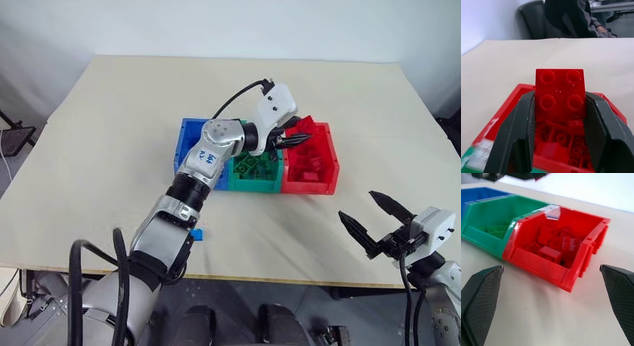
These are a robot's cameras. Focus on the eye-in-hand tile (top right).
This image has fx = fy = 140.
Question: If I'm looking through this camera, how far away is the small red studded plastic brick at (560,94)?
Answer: 9.0 centimeters.

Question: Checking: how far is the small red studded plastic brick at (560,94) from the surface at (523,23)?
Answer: 93.6 centimeters.

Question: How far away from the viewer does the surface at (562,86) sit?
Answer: 9.2 centimeters.

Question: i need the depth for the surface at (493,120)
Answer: 21.3 centimeters.

